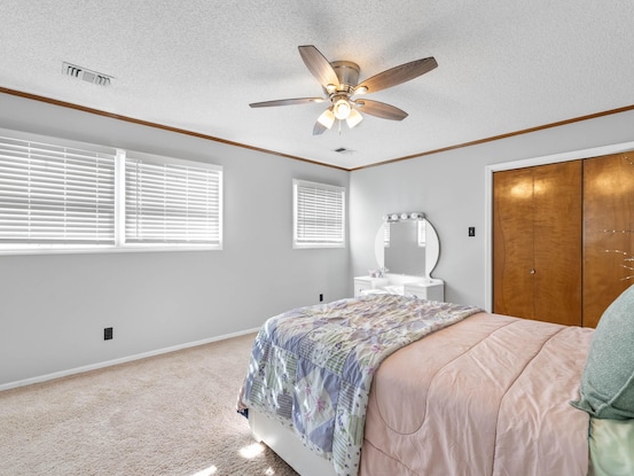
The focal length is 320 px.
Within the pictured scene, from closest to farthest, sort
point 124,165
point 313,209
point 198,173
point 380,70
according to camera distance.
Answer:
point 380,70
point 124,165
point 198,173
point 313,209

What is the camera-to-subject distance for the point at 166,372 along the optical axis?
9.72ft

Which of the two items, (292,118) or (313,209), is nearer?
(292,118)

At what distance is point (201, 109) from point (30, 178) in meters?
1.56

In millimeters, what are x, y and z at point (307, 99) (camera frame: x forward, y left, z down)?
(2293, 71, -983)

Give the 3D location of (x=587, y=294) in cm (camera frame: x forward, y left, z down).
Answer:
(335, -266, 55)

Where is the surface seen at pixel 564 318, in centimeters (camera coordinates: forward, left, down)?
(350, -255, 83)

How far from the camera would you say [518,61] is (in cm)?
225

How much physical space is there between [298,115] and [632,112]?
304cm

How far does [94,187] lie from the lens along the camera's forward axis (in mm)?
2986

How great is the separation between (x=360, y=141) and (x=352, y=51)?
194cm

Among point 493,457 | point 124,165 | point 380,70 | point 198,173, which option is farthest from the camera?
point 198,173

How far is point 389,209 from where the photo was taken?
4.95 meters

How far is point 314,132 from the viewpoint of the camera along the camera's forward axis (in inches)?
111

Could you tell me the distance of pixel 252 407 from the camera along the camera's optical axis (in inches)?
75.1

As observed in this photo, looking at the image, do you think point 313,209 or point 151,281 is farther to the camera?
point 313,209

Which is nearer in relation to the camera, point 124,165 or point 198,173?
point 124,165

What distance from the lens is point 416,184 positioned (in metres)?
4.62

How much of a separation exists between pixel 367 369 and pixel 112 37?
7.75 feet

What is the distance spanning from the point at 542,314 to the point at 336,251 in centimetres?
280

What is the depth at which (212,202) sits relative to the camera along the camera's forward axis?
385cm

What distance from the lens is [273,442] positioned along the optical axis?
187 centimetres

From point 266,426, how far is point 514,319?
1.73 m
